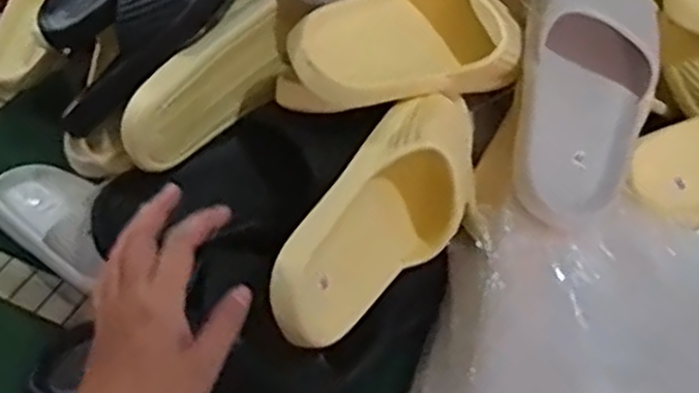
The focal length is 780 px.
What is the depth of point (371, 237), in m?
0.54
